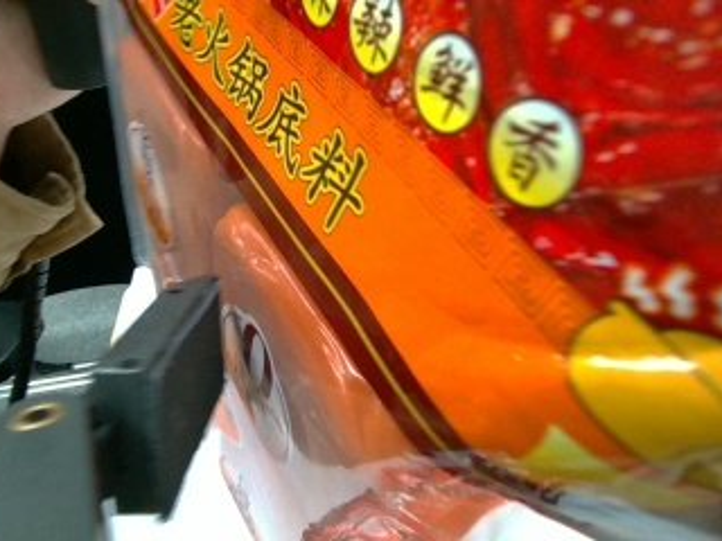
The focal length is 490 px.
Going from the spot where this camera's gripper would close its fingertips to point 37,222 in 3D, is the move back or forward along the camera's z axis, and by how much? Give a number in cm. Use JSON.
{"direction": "forward", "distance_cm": 12.0}

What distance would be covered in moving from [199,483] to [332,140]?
240 millimetres

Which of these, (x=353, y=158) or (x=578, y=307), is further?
(x=353, y=158)

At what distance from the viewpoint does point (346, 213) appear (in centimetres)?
10.6

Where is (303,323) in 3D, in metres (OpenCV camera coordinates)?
(-0.012, 0.011, 0.100)

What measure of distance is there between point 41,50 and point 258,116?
148 millimetres

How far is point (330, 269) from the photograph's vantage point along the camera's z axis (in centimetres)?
9.0

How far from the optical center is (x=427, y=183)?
3.64 inches

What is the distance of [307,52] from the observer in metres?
0.09

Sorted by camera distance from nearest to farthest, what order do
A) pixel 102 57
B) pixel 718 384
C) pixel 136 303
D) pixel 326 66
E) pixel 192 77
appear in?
pixel 718 384 < pixel 326 66 < pixel 192 77 < pixel 102 57 < pixel 136 303

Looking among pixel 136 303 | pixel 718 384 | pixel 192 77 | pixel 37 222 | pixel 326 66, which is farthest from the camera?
pixel 136 303

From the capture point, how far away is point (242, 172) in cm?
11.6

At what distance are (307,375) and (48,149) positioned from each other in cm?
22.2

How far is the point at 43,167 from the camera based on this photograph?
0.25 meters

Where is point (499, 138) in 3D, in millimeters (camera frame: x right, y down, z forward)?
(18, -17, 66)

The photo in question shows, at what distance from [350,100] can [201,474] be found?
0.24m

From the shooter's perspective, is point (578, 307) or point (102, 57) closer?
point (578, 307)

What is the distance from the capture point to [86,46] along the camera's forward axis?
189mm

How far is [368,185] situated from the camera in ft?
0.33

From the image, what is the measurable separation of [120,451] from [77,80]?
0.18 metres

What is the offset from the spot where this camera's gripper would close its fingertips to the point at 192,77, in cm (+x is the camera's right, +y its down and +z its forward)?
(-4.8, -5.8, 1.6)

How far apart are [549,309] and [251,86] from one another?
0.07m

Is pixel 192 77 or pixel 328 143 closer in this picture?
pixel 328 143

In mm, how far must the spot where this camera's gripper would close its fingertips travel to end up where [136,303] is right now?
354

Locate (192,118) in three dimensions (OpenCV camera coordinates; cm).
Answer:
(-4.8, -4.4, 13.8)

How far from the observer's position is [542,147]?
62 millimetres

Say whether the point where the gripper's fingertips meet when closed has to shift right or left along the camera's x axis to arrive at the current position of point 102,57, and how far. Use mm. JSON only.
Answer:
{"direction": "left", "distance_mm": 107}
